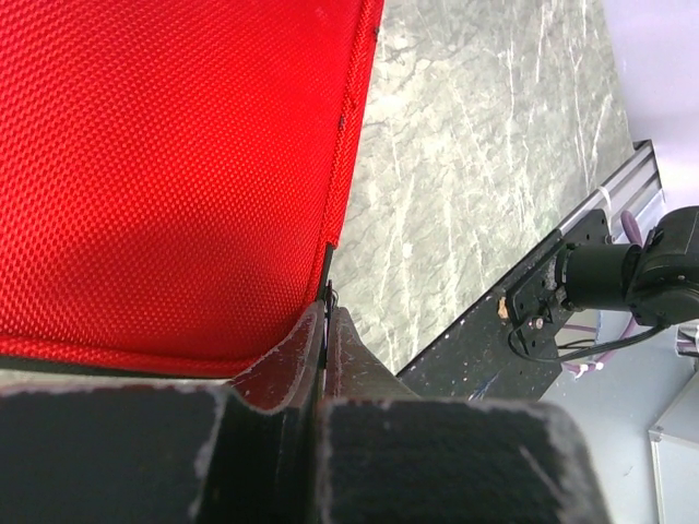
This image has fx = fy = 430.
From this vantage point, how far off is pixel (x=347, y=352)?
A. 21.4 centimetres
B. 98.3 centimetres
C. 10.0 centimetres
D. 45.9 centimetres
C
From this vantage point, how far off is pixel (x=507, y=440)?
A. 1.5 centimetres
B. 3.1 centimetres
B
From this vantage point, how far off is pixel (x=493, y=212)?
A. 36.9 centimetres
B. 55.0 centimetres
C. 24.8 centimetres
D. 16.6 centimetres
A
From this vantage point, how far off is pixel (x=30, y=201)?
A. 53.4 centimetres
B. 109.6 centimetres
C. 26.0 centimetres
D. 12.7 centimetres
D
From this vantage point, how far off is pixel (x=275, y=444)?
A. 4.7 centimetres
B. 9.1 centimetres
A
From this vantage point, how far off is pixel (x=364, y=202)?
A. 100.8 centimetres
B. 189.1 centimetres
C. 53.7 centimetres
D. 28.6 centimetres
D
